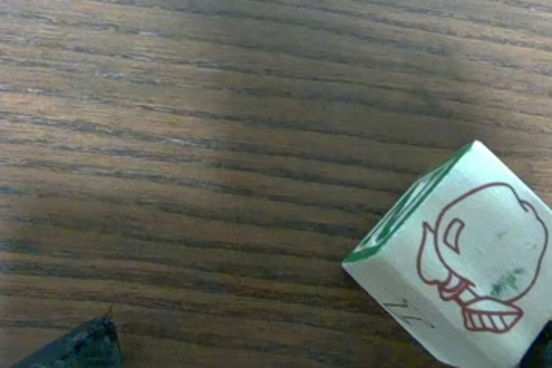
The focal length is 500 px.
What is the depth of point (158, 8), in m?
0.120
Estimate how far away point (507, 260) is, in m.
0.088
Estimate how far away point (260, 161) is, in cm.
11.5
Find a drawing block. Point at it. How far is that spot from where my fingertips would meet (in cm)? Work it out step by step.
Where the fingertips would meet: pixel (317, 347), depth ≈ 9.5 cm
Drawing block: pixel (467, 262), depth ≈ 8.6 cm
Forward = object depth − fingertip depth = 8.6 − 9.5 = -0.9 cm
Right of the fingertips ≈ 2.6 cm
Down from the fingertips ≈ -1.8 cm
Distance = √(forward² + right² + down²) = √((-0.9)² + 2.6² + (-1.8)²) = 3.3 cm
